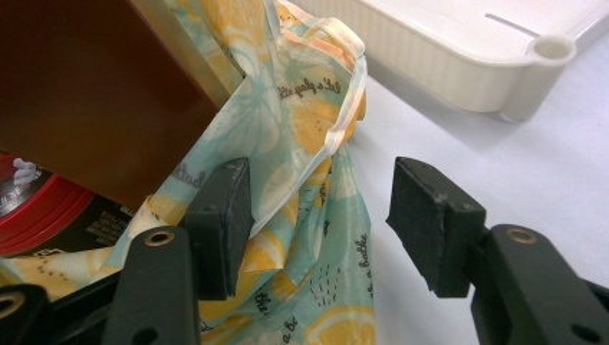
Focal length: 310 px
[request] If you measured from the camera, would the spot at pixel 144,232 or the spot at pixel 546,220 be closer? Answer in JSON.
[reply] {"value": "spot at pixel 144,232"}
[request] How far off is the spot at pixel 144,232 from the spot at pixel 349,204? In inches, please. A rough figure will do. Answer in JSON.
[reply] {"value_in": 3}
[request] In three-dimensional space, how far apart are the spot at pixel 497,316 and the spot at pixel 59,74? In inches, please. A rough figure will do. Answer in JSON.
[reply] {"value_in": 4}
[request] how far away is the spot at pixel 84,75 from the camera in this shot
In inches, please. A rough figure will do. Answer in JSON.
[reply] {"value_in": 3}
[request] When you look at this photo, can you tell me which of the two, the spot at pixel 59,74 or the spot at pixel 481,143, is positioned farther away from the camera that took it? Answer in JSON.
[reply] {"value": "spot at pixel 481,143"}
